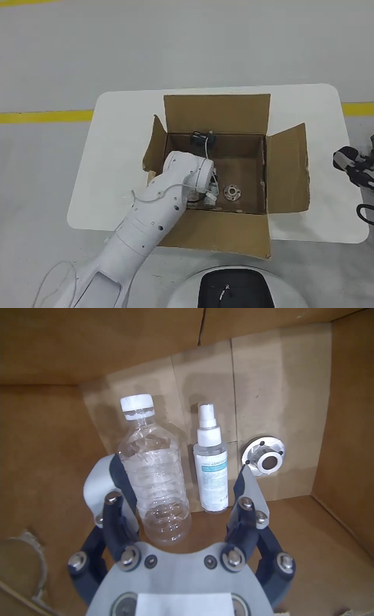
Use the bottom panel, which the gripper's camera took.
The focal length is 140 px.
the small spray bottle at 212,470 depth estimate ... 6 inches
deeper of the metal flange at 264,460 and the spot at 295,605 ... the metal flange at 264,460
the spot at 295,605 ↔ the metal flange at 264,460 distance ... 6 inches
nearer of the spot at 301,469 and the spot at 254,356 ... the spot at 254,356
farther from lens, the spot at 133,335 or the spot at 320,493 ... the spot at 320,493
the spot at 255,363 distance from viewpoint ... 6 inches
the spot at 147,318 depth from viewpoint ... 3 inches
